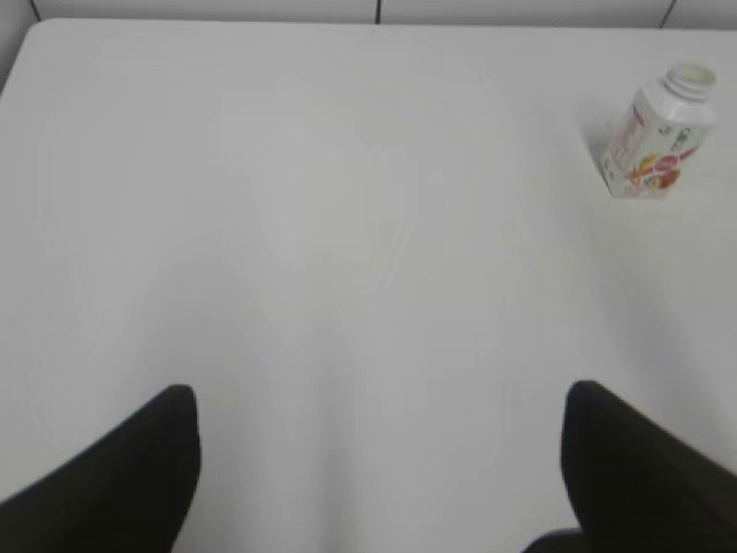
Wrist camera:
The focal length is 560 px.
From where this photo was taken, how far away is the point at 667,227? Approx. 43.3 cm.
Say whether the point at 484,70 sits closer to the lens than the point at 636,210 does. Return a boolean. False
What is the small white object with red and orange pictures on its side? A small bottle
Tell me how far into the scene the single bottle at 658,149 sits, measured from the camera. Approx. 40.9 cm.
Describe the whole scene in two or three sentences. A mostly bare white tabletop fills the view, with a small bottle printed with colourful pictures standing near the upper right corner. Two dark gripper fingers reach in from the bottom corners, and part of another dark shape shows at the bottom edge.
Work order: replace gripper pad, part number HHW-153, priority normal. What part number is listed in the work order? HHW-153
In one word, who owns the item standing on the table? Unknown
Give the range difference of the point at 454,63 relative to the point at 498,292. Approx. 16.8 cm.
